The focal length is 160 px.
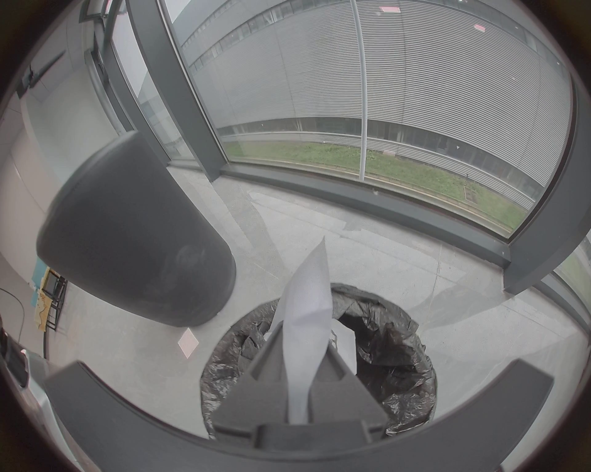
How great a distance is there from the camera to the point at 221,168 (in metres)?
0.90

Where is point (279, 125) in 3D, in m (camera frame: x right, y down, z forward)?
(-0.058, -0.425, 0.532)

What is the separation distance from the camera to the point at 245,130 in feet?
2.11

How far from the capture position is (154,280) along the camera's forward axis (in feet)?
0.73

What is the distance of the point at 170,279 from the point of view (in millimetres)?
252

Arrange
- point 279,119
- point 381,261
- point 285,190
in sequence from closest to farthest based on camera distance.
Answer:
point 381,261 → point 279,119 → point 285,190

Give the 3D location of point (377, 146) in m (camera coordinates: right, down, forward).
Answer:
(0.242, -0.266, 0.400)

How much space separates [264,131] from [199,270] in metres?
0.59

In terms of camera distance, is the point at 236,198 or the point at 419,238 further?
the point at 236,198

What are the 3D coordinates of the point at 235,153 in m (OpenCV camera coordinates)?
(-0.345, -0.478, 0.826)

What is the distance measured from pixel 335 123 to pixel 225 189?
2.121 feet

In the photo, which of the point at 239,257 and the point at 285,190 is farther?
the point at 285,190

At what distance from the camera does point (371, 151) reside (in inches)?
16.69

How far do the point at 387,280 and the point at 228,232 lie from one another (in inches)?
22.23

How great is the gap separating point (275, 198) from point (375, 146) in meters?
0.43

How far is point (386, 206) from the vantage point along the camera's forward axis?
0.46m

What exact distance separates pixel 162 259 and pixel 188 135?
31.64 inches

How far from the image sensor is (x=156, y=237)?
223mm

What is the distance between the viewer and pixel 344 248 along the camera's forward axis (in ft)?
1.49

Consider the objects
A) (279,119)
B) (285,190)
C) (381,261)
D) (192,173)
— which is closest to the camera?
(381,261)

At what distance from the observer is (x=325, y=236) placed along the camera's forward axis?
496mm

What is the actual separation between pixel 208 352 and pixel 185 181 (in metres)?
1.25

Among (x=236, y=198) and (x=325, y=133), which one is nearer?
(x=325, y=133)
